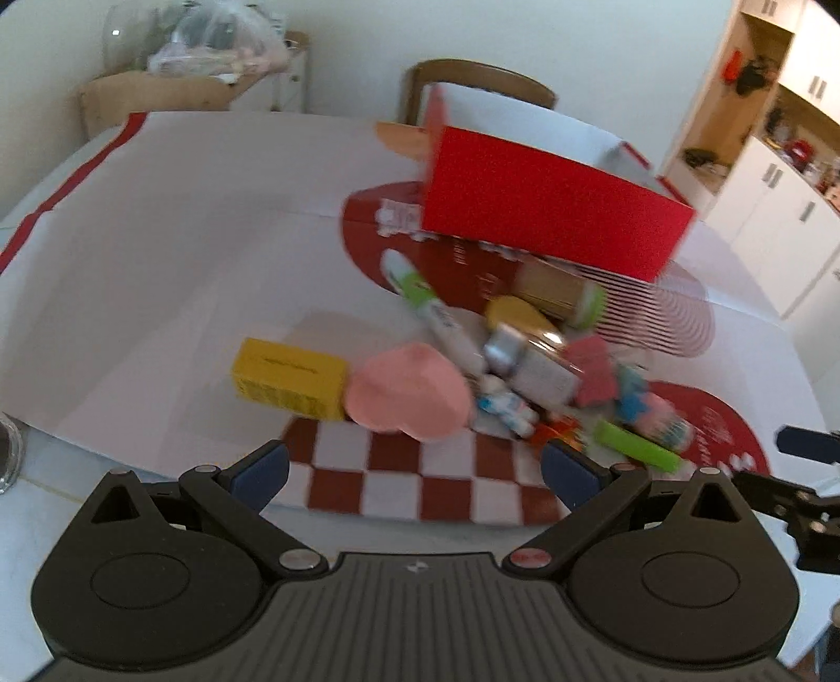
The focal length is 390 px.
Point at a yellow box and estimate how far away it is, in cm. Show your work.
Location: (289, 378)
Edges: (284, 409), (299, 347)
Span in the image = sqrt((299 - 284)**2 + (409 - 347)**2) = 64 px
Actual span ~ 4.0 cm
Depth = focal length * actual span / span in the image = 390 * 4.0 / 64 = 24.4 cm
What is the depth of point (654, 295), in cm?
39.4
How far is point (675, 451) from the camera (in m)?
0.260
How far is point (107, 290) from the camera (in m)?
0.266
